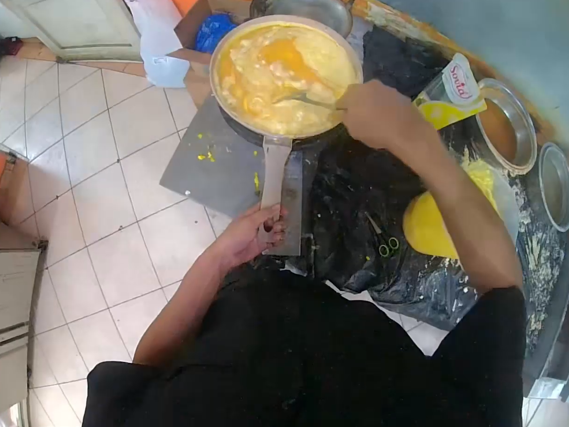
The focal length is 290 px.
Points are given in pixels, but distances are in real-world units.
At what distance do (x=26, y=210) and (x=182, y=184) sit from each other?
1.558 meters

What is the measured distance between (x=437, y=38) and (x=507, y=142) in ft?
1.393

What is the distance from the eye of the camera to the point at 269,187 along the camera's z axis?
19.45 inches

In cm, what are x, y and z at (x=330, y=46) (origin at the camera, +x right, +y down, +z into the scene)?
(10.4, -36.0, 53.5)

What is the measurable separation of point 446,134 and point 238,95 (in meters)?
0.616

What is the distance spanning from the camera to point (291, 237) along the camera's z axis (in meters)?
0.649

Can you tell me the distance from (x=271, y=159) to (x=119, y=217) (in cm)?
128.5

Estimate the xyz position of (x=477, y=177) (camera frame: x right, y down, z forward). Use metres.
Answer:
(0.429, -0.086, 0.525)

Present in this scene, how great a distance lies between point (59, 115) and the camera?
1.347m

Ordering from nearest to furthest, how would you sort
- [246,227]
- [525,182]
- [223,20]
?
[246,227], [525,182], [223,20]

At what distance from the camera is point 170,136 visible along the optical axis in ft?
4.899

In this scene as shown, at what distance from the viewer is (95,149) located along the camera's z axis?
4.623 feet

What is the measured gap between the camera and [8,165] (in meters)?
1.276

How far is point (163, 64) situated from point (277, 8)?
84.9 centimetres

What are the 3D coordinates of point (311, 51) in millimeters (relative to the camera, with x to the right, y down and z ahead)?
(62, -342, 535)

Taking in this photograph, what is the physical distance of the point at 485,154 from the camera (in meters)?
0.733

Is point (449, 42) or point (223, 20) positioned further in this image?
point (223, 20)

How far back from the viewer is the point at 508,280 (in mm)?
252

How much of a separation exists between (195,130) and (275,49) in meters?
0.302

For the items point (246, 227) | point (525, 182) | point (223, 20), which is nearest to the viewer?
point (246, 227)

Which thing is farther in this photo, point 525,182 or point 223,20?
point 223,20

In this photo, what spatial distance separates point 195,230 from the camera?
1468 millimetres

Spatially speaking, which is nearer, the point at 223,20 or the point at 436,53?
the point at 436,53
